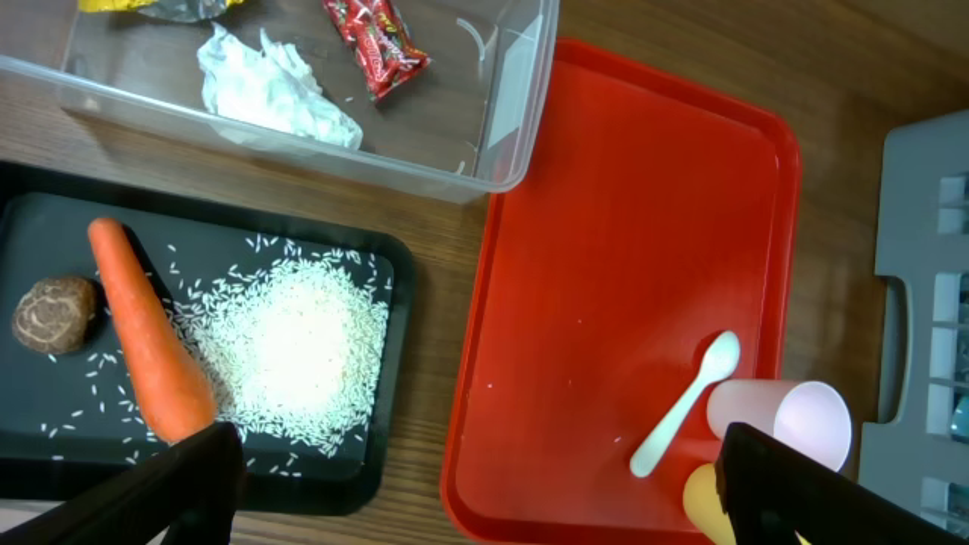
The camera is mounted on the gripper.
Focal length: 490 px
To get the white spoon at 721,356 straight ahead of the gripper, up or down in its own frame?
down
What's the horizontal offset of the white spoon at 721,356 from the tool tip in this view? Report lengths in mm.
right: 210 mm
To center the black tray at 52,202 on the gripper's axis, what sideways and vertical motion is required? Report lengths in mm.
left: 279 mm and down: 24 mm
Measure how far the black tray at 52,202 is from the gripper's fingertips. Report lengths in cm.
36.1 cm
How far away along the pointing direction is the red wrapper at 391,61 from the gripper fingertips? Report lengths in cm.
31.4 cm
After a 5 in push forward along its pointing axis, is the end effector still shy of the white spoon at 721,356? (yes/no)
yes
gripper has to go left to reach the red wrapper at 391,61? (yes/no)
yes
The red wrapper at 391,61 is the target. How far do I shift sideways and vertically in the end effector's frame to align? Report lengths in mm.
left: 68 mm and up: 54 mm
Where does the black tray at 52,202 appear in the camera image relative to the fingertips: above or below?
above
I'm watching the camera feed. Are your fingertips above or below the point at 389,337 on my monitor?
below
